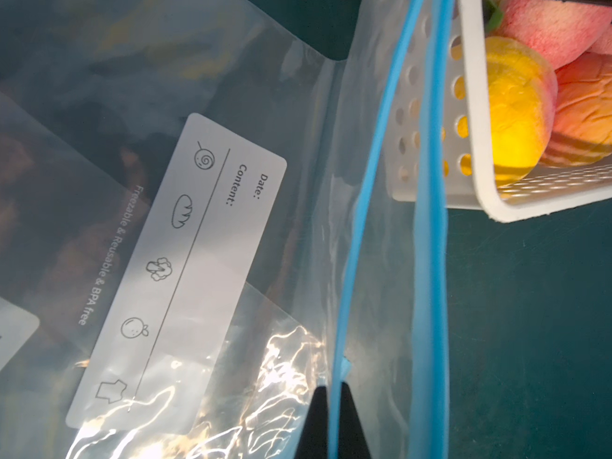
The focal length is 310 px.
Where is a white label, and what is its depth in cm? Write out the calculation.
Location: (146, 379)
Endpoints: (127, 267), (233, 309)
Size in pixels = sqrt((233 - 127)^2 + (309 - 267)^2) = 114 px
Actual size ≈ 5.1 cm
Depth = focal length * actual size / size in pixels = 310 * 5.1 / 114 = 13.9 cm
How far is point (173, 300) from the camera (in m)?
0.147
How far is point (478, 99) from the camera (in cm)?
10.8
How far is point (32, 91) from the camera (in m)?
0.124
